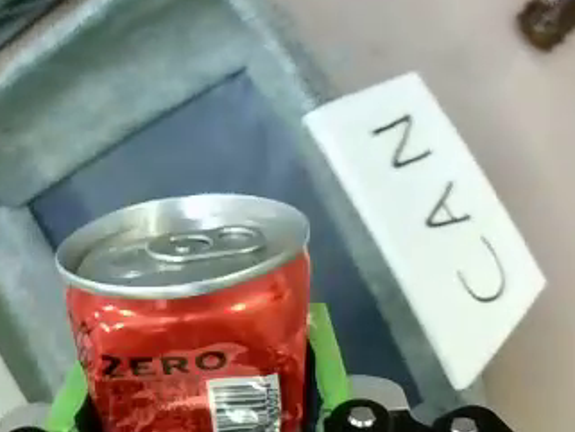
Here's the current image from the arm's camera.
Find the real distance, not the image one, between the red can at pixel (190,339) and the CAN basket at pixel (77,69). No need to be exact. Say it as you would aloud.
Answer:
Two hundred thirty-nine millimetres.
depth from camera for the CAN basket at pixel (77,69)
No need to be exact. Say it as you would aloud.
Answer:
Three hundred ten millimetres.
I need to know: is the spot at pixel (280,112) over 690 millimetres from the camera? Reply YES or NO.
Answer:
NO.
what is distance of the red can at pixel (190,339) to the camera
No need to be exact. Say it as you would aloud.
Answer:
One hundred ten millimetres.
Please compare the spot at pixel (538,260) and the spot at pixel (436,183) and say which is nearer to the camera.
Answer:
The spot at pixel (436,183).
